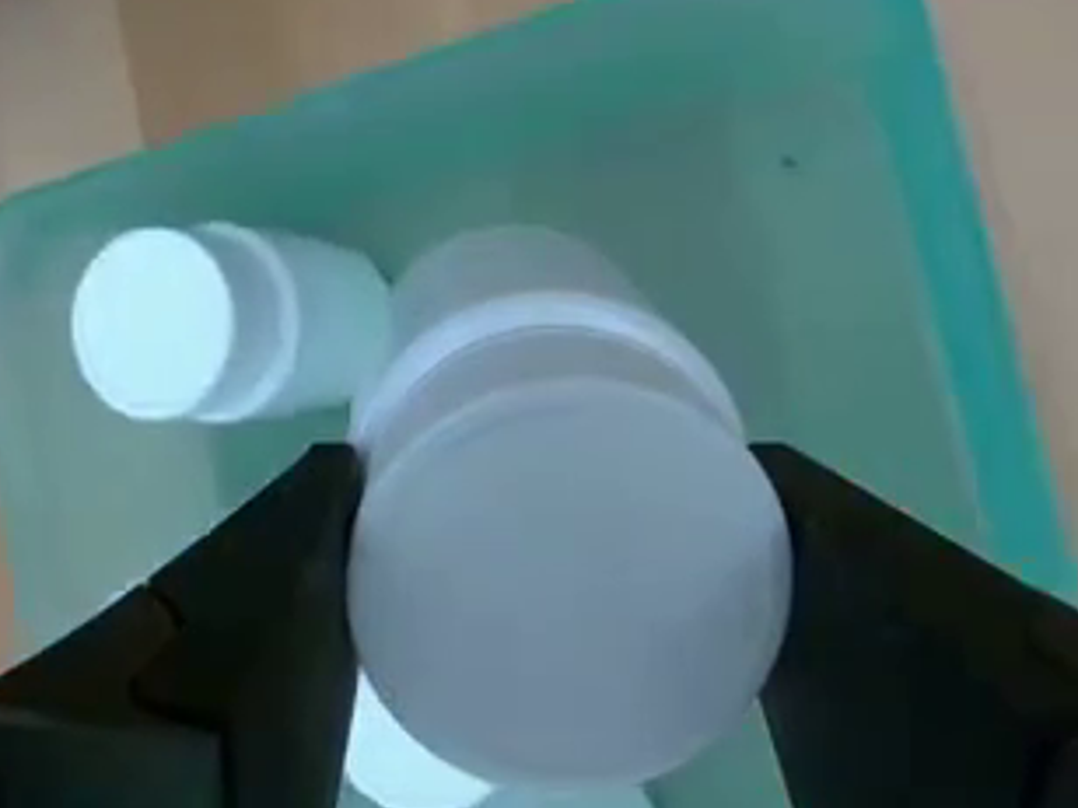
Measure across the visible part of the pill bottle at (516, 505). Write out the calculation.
Real size ≈ 3.2 cm
Edge pixels: (362, 505), (778, 505)
Size in pixels = 778 - 362 = 416 px
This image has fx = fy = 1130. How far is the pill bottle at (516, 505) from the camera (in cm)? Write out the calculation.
Distance = focal length · real size / size in pixels = 1130 · 3.2 / 416 = 8.7 cm
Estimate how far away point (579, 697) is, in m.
0.090
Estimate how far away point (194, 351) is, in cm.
20.5
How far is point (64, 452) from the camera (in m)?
0.300
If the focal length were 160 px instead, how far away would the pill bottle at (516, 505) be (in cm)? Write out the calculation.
Distance = focal length · real size / size in pixels = 160 · 3.2 / 416 = 1.2 cm
